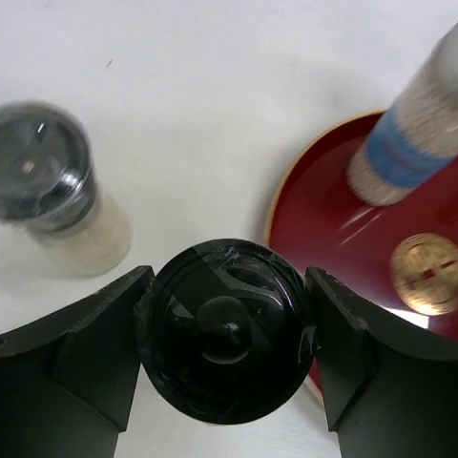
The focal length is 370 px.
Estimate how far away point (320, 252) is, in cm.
31.3
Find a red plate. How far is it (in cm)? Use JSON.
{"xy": [456, 257], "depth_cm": 32.7}
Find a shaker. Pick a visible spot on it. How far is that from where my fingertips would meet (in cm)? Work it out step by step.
Where the fingertips would meet: at (228, 275), depth ≈ 14.9 cm
Shaker: at (20, 167), depth ≈ 16.9 cm
Forward = object depth - fingertip depth = 16.9 - 14.9 = 2.0 cm
Right of the fingertips ≈ -9.6 cm
Down from the fingertips ≈ -4.7 cm
Straight-line distance = sqrt(forward^2 + right^2 + down^2) = sqrt(2.0^2 + (-9.6)^2 + (-4.7)^2) = 10.9 cm
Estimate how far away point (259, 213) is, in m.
0.321
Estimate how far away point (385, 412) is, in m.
0.067
